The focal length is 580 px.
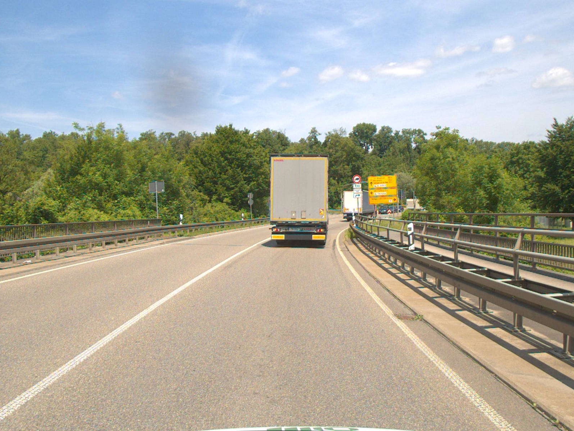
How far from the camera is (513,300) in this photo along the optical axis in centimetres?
665

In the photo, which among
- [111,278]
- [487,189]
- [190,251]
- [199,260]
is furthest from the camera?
[487,189]

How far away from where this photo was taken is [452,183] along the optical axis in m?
34.7

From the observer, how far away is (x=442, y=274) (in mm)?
9623

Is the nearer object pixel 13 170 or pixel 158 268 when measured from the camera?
pixel 158 268

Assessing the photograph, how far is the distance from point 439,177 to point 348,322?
28.1 m

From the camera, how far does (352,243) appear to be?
2711 cm

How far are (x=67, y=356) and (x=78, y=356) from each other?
101 mm

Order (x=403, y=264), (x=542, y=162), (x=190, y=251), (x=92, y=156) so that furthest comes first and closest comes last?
(x=542, y=162), (x=92, y=156), (x=190, y=251), (x=403, y=264)

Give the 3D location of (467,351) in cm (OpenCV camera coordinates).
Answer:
(201, 144, 647)

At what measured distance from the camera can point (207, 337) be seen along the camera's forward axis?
735 cm

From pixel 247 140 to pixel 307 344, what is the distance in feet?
208

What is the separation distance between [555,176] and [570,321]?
2743 inches

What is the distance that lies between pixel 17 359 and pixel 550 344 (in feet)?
18.8

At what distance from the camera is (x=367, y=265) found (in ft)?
53.2

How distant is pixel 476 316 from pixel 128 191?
1153 inches

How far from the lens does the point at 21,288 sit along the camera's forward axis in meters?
11.3

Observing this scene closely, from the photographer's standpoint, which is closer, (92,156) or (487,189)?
(487,189)

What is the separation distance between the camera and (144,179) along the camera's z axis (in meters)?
38.0

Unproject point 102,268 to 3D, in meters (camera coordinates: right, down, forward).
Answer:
(-4.92, 1.34, 15.43)

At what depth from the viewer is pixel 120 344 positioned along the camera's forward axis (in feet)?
22.0

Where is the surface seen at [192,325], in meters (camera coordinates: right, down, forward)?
(-1.30, 1.44, 7.96)

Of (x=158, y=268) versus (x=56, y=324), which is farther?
(x=158, y=268)
